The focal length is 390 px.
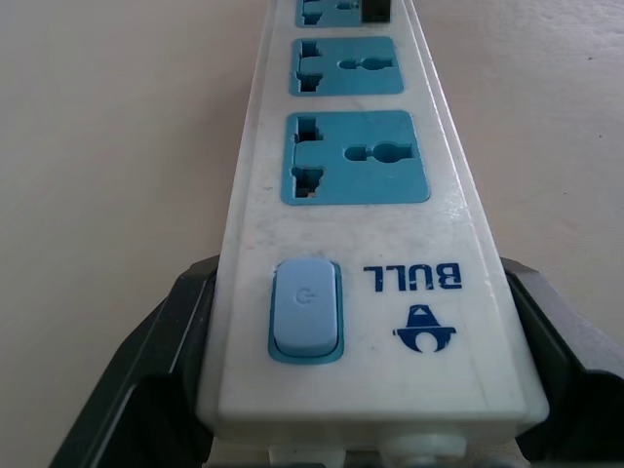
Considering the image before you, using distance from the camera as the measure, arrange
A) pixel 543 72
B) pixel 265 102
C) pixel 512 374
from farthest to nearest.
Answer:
1. pixel 543 72
2. pixel 265 102
3. pixel 512 374

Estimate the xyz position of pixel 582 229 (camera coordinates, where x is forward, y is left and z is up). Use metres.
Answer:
(0.117, -0.083, 0.002)

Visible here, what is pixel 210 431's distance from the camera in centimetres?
6.5

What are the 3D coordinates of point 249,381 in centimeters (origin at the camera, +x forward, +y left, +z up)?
(6.3, 1.0, -2.4)

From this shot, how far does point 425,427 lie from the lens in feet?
0.201

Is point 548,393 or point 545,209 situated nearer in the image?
point 548,393

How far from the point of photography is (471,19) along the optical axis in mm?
198

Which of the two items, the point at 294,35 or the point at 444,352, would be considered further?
the point at 294,35

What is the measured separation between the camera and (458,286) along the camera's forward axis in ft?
0.230

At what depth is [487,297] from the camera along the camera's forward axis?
0.225 ft

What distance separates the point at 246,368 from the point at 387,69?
0.092 meters

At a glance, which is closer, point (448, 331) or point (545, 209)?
point (448, 331)

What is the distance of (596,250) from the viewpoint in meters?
0.112

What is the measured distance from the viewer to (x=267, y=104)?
107mm

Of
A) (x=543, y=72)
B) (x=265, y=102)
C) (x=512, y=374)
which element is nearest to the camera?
(x=512, y=374)

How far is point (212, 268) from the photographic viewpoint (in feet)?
0.268

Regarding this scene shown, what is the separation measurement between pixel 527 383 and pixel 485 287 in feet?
0.056

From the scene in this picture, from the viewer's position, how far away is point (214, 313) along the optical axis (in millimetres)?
71

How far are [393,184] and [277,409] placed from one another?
5.2 cm

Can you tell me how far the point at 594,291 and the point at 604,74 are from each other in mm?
114

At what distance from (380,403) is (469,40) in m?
0.188

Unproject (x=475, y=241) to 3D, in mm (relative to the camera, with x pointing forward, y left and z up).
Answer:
(76, -32, -1)

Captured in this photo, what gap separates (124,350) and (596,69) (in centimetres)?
20.8
